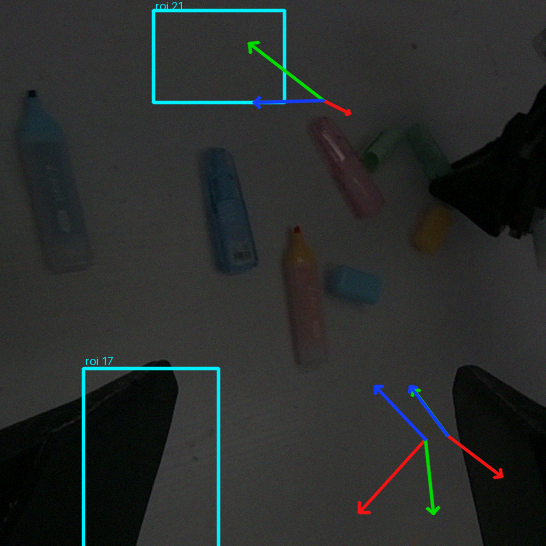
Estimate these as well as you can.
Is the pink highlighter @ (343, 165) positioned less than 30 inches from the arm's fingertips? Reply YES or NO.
YES
